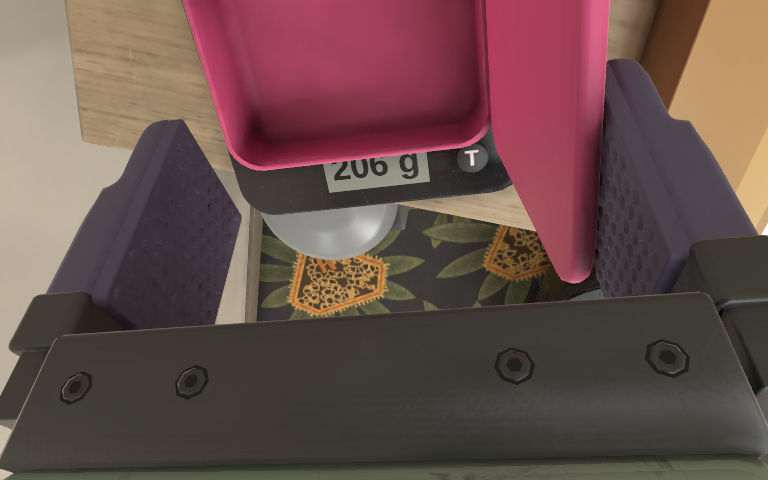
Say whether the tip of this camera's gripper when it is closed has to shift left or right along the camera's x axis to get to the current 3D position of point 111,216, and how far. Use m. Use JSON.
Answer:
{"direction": "left", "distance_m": 0.057}

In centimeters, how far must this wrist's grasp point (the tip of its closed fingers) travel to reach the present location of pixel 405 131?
14.0

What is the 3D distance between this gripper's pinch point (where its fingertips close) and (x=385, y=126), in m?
0.15

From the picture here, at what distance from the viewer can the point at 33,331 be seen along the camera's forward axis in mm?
86

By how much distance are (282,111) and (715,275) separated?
23.9 cm

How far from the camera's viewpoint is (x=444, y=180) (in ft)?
0.94

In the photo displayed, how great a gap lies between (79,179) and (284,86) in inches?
14.39

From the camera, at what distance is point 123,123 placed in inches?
12.04

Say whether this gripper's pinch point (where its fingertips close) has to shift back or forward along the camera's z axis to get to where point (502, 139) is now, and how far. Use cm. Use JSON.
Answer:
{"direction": "forward", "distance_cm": 7.0}

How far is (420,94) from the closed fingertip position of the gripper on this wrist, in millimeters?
144

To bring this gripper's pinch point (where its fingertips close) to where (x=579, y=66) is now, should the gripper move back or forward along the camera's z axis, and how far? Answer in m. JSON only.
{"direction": "back", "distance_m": 0.035}

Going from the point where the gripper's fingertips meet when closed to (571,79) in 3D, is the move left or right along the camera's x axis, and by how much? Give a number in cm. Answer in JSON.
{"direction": "right", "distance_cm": 3.7}

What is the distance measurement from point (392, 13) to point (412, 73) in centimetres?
3.0

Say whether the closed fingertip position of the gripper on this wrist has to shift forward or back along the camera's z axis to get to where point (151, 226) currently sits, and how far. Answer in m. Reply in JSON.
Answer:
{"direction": "back", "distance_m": 0.025}

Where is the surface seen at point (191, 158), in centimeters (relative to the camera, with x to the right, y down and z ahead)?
(-4.7, -2.0, 12.3)

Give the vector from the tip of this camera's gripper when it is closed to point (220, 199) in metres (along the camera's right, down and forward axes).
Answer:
(-0.046, 0.012, 0.007)

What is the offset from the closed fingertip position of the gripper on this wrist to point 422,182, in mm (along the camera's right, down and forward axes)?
(21, -11, 160)

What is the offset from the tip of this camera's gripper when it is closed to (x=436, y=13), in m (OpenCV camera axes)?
(0.025, -0.088, 0.114)

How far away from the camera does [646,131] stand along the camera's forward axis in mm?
91

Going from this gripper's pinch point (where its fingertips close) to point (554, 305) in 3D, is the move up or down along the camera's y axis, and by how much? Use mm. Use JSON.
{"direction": "down", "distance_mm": 32}
